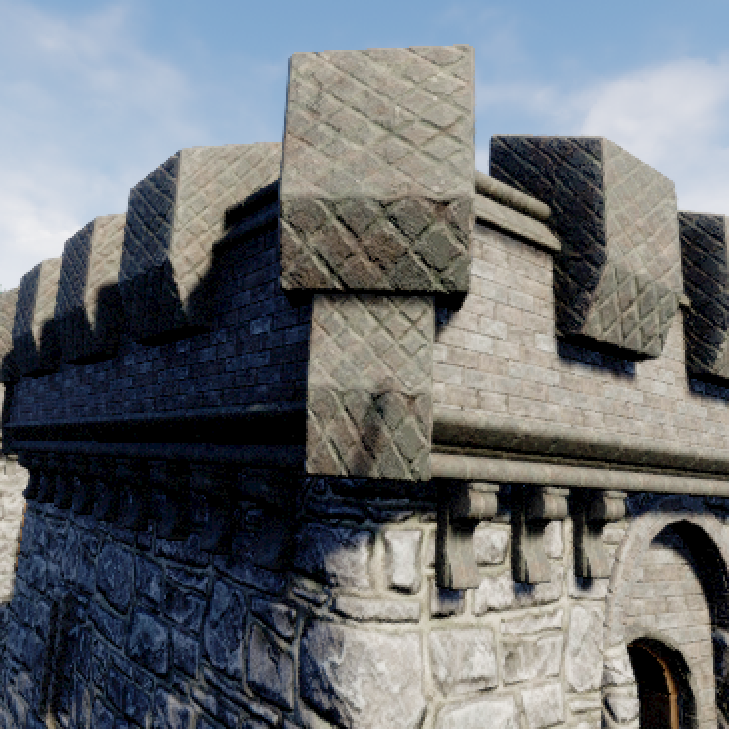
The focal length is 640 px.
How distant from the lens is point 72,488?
389 inches

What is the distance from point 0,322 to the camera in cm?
1199

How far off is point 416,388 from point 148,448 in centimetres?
381

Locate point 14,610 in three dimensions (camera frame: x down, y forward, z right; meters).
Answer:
(4.51, 11.31, -6.48)

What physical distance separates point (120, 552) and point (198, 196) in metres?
4.84

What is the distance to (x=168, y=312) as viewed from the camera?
20.3ft

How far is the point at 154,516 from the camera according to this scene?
7.58m

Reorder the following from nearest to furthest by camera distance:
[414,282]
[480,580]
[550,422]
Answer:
[414,282] → [480,580] → [550,422]

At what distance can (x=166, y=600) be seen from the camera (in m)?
7.05

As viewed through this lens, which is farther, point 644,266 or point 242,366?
point 644,266

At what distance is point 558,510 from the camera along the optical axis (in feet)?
19.6

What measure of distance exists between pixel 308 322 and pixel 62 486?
7057 millimetres

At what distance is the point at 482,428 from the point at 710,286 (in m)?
4.10

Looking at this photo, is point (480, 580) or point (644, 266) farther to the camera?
point (644, 266)

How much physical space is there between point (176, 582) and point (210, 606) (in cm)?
79

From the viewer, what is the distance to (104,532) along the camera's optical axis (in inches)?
341

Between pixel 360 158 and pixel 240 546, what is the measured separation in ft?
12.3

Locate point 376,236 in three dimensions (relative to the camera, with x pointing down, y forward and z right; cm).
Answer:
(-92, 453, 6)

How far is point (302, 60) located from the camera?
4.67 metres

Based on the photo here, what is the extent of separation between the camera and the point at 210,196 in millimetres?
6292

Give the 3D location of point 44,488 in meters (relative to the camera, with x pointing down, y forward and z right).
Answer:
(2.13, 10.61, -5.57)

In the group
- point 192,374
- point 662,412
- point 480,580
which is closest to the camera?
point 480,580

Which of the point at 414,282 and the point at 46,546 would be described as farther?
the point at 46,546
